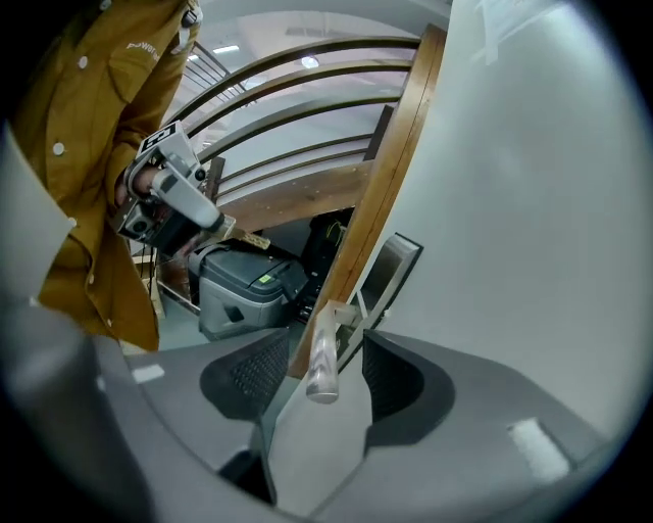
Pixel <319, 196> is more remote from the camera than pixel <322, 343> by 0.546 m.
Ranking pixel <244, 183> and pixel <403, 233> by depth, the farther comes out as pixel <244, 183>.
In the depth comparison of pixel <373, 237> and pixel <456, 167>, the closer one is pixel <456, 167>.
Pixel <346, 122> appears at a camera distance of 1.616 m.
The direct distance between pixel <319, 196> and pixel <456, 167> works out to 0.632 m.
